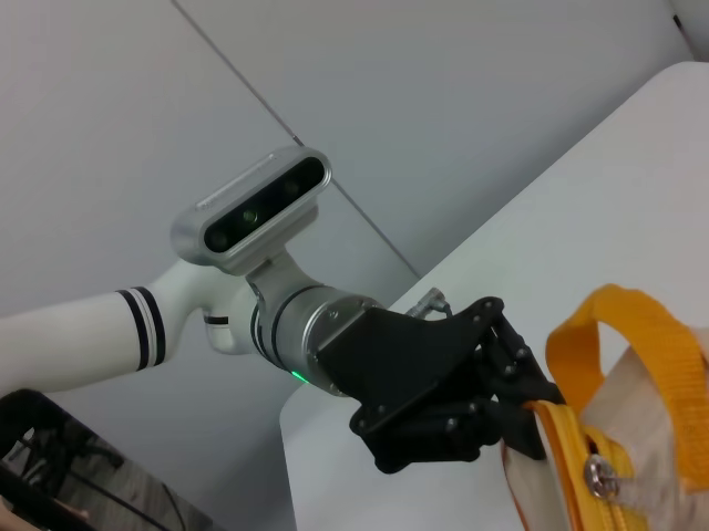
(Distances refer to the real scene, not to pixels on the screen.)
Going straight from point (657,62) to point (641,44) covers 32 mm.
Going straight from point (250,200) to point (168,502) covers 2524 mm.
Going straight from point (397,169) to point (30,460) covers 3150 mm.
Looking through the camera, point (397,169) is about 812 mm away.
Point (168,502) appears at a camera distance of 2576 mm.
Relative to point (657,62), point (30,460) is further back by 2458 mm.
